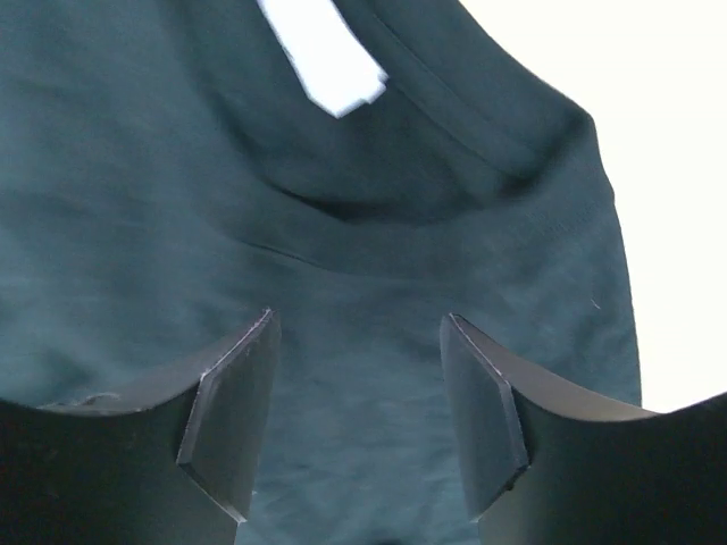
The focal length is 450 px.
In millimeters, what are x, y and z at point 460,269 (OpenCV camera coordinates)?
(35, -1, 164)

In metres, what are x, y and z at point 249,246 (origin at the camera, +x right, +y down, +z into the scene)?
(-0.045, -0.010, 0.174)

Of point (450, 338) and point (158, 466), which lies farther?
point (450, 338)

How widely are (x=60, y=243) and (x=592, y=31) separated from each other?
0.208 meters

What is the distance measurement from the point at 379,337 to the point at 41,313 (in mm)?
147

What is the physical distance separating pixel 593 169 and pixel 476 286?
0.181 feet

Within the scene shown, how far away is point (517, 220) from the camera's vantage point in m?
0.153

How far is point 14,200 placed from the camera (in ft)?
0.579

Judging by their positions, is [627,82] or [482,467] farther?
[627,82]

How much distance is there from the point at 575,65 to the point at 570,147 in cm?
2.4

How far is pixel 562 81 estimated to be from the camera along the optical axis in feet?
0.436

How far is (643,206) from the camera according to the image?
5.65 inches

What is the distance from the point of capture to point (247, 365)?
11.1cm

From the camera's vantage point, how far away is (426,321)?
17.5 cm

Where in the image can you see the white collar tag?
[324,50]

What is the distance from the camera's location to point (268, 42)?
5.58 inches

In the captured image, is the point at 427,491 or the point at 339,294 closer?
the point at 339,294

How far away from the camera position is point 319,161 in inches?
6.12
